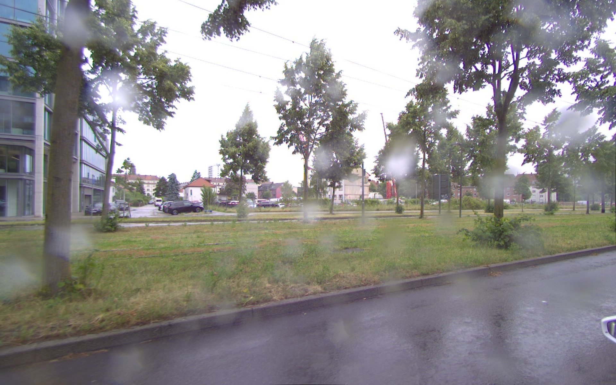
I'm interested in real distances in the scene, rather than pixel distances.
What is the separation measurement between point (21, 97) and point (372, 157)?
37288 millimetres

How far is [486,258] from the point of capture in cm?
656

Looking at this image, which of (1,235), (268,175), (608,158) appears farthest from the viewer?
(608,158)

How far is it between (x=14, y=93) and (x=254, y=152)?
23118 millimetres

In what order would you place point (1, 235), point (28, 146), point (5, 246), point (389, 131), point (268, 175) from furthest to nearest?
point (28, 146) → point (268, 175) → point (389, 131) → point (1, 235) → point (5, 246)

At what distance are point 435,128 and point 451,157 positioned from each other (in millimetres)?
21747

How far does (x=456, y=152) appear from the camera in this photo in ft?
140

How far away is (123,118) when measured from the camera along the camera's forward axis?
46.5 feet

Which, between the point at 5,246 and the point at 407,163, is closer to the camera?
the point at 5,246

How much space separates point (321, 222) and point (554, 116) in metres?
32.8

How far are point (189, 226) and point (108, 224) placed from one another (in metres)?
3.37

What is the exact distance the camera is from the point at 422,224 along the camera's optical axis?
15031 millimetres

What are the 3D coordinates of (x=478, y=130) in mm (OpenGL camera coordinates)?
(14805, 5482, -27852)

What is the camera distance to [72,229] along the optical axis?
12.2 m

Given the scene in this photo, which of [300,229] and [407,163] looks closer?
[300,229]

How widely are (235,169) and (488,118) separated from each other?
21073mm

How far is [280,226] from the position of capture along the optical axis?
13.4 m

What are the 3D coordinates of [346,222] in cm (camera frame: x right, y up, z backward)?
(175, -132, -1559)

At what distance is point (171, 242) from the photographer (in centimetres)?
830

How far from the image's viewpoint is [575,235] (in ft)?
34.2

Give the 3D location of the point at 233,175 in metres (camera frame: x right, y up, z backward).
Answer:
(-7.36, 1.83, -30.39)

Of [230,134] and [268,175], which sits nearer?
[230,134]

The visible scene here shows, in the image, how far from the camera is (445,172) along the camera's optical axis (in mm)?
38910
